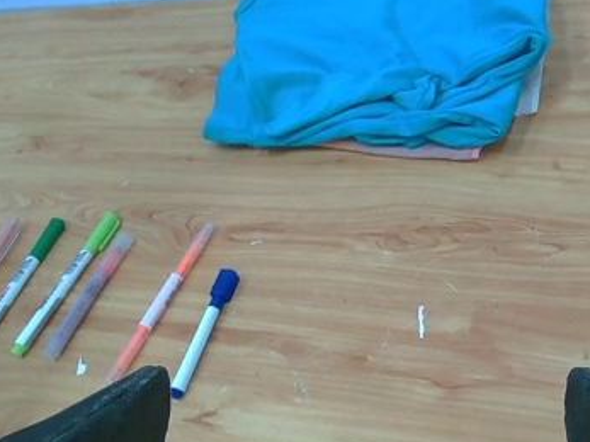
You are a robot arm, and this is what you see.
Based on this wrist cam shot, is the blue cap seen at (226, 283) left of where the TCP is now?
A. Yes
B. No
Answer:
A
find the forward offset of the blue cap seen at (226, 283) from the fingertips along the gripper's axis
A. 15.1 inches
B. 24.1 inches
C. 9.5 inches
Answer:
C
